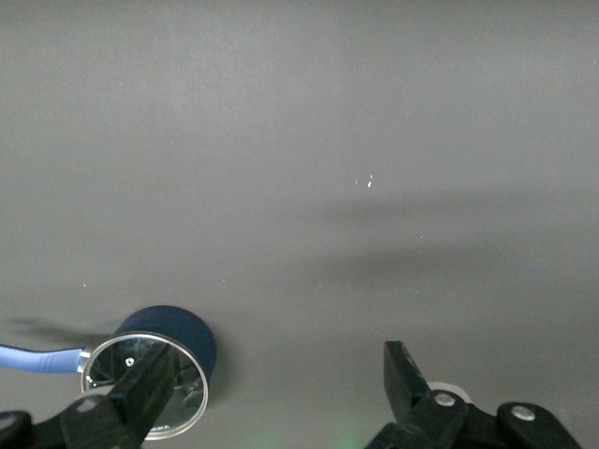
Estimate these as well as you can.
The estimated depth of the dark blue pot located at (179, 330) from the camera is 0.514 metres.
Along the camera's viewing axis, point (144, 272) is 0.537 metres out.
Seen from the camera, the blue handle located at (38, 358) lies at a depth of 0.479 metres.
